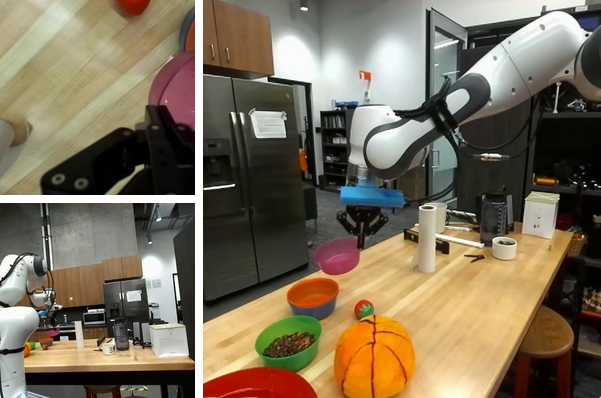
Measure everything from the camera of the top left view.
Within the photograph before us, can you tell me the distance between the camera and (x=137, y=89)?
1.013 feet

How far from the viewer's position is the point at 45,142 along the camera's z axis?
1.154ft

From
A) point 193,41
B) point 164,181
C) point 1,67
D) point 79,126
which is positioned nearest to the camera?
point 164,181

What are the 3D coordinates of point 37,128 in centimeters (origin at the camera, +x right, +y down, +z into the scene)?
(-9.6, 5.1, 33.9)

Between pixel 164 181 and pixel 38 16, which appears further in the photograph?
pixel 38 16

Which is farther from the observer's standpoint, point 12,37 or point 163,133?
point 12,37

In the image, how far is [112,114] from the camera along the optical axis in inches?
12.96

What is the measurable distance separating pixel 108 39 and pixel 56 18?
0.070 meters

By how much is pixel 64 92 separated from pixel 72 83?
1.9cm

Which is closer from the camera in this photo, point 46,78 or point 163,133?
point 163,133

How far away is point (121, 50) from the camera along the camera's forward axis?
281mm

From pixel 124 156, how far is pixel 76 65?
0.197 meters

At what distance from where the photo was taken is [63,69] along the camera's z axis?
293mm

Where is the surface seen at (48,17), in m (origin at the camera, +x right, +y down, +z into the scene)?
(-0.062, -0.102, 0.262)

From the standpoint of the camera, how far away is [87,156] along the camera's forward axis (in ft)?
0.321

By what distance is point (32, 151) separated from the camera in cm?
36.0

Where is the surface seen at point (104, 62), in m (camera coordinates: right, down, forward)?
(0.010, -0.051, 0.289)

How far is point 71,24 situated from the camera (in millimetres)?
266

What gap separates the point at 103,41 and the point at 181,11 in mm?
113

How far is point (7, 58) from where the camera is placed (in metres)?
0.286

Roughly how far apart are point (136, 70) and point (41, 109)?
15.8cm

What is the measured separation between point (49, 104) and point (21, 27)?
0.375 feet

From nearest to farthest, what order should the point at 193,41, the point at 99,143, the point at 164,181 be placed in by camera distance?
the point at 164,181, the point at 99,143, the point at 193,41
